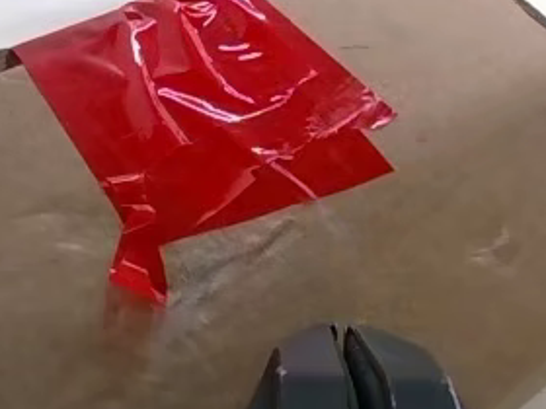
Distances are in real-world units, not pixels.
direct distance the point at column 311, row 170–the point at column 47, row 269:
48 mm
3D distance between the point at column 86, row 108 and the point at column 515, row 172:
78 mm
front-most of the point at column 390, row 100, the point at column 26, row 244:
the point at column 26, row 244
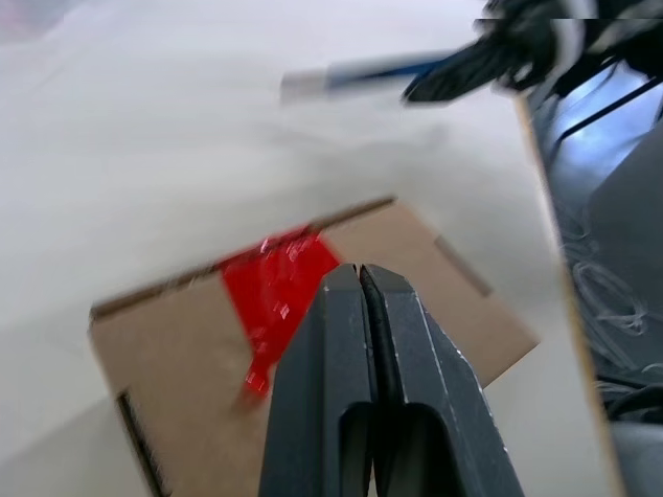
direct distance the point at column 505, row 27–the point at column 246, row 289:
217 mm
3D distance between the point at column 224, row 321 and the point at column 257, row 303:
14 mm
front-most of the point at column 244, row 334, the point at column 505, row 27:
the point at column 244, row 334
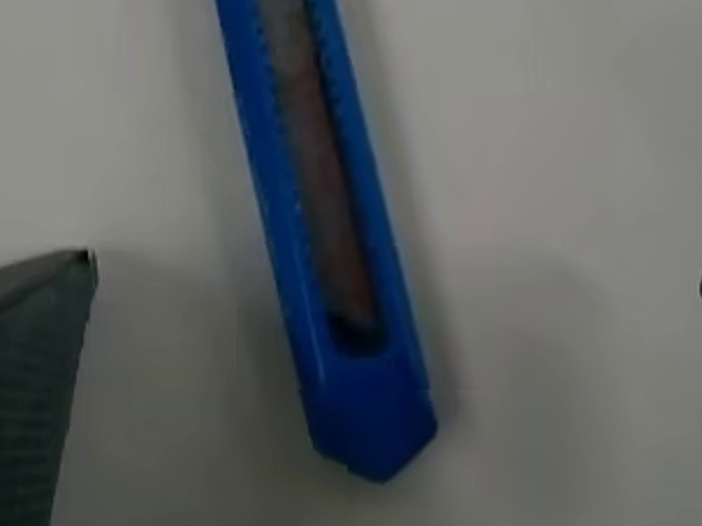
direct distance the point at column 256, row 318–the point at column 388, row 385:
19 mm
3D distance between the point at column 172, row 91 and the point at column 501, row 364:
54 mm
front-most of the point at column 172, row 91, the point at column 47, row 453:
the point at column 47, row 453
